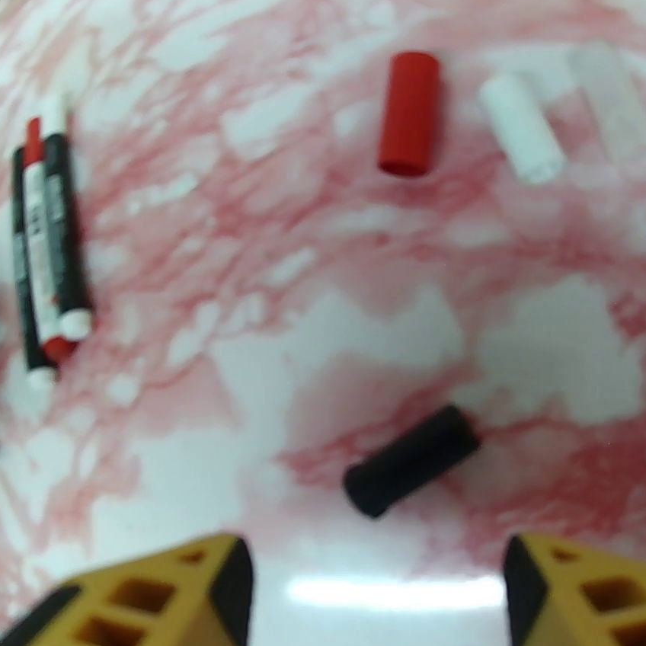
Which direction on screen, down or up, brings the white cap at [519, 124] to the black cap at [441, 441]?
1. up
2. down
2
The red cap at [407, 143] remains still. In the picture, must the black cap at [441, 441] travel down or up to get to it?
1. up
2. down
1
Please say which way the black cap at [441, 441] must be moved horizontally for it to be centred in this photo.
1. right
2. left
2
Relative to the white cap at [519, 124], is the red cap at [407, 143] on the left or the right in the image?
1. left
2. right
1
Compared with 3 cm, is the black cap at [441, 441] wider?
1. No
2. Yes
1
